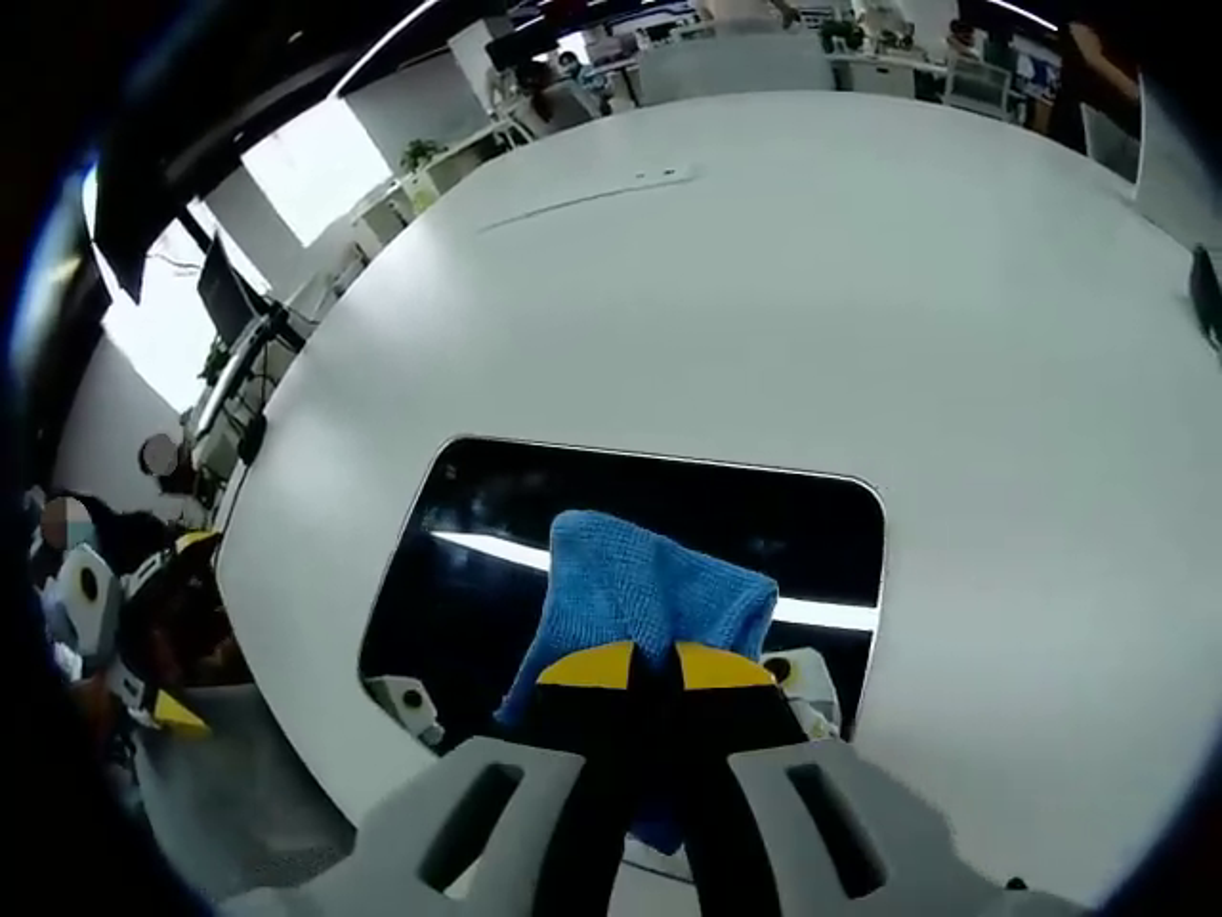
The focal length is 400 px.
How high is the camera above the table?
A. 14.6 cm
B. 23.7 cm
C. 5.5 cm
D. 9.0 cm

A

